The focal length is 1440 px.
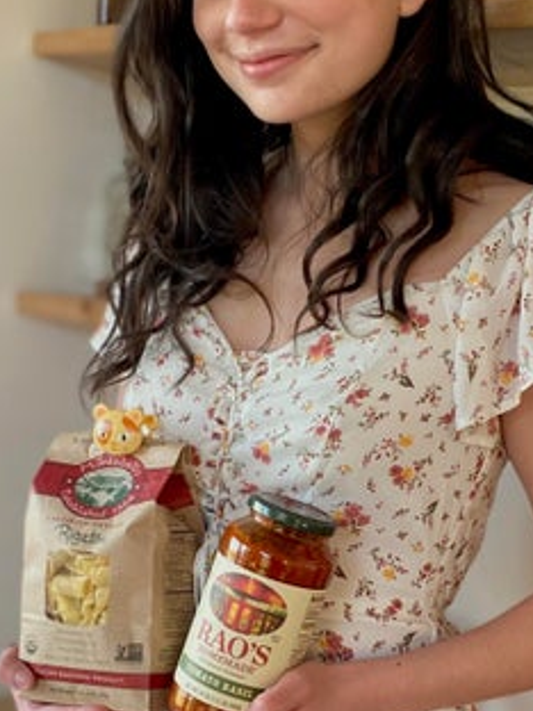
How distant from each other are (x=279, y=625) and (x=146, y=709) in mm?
142

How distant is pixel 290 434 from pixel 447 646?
0.64ft

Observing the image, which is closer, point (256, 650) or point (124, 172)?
point (256, 650)

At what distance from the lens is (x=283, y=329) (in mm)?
1134

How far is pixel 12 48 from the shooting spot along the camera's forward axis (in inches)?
66.2

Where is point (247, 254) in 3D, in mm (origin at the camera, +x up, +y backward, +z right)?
(82, -1211, -16)

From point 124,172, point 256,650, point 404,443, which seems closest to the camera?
point 256,650

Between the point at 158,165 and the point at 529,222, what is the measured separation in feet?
1.15

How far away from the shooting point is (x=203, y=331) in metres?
1.17

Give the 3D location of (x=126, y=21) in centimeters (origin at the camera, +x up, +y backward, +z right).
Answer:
(27, -123, -11)

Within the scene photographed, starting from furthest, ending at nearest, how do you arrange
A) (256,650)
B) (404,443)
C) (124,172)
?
(124,172)
(404,443)
(256,650)

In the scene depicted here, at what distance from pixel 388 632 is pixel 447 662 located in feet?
0.21

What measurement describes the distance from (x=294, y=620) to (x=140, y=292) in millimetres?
419

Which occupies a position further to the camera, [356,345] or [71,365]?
[71,365]

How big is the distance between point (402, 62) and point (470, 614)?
619 millimetres

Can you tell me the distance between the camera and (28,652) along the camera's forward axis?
0.98 meters

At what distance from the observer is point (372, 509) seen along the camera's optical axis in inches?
41.1

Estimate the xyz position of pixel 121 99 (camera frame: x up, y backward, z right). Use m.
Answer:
(0.22, -1.27, -0.12)

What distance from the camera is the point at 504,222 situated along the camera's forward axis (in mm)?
1064

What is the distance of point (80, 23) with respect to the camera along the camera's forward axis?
174cm

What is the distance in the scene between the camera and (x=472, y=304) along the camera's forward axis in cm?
104

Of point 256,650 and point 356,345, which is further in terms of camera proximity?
point 356,345

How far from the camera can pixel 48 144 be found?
1721 millimetres
